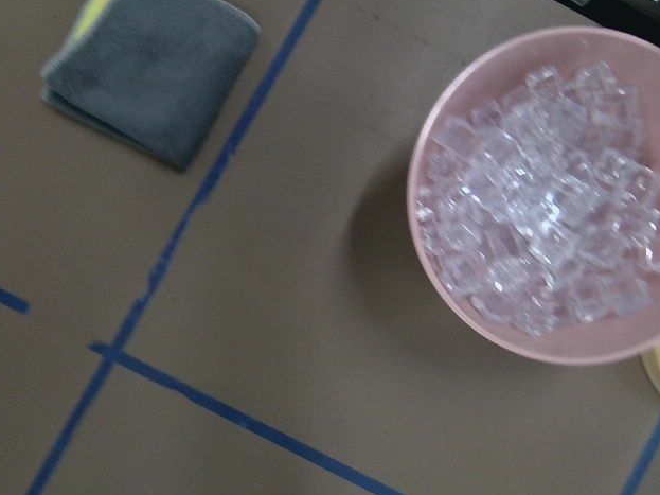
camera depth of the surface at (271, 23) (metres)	0.382
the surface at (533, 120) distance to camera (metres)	0.340
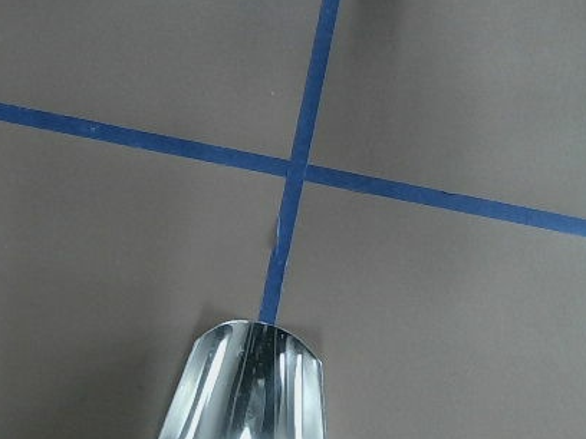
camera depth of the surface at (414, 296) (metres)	0.384
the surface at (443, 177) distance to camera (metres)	0.389
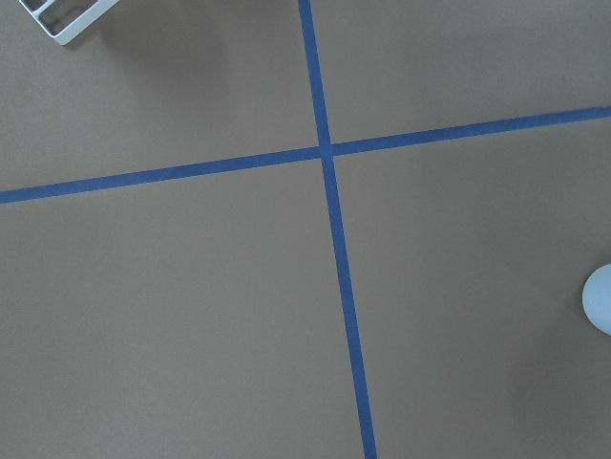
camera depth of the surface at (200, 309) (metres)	0.364
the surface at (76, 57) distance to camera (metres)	0.370
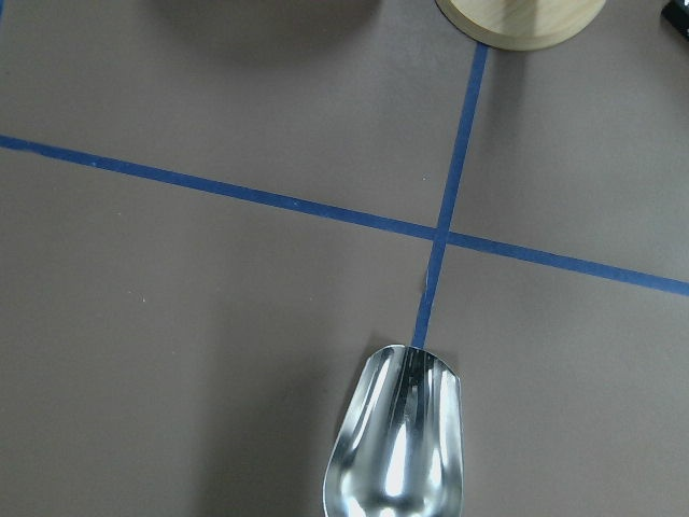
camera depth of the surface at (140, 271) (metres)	0.399
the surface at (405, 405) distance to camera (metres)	0.366
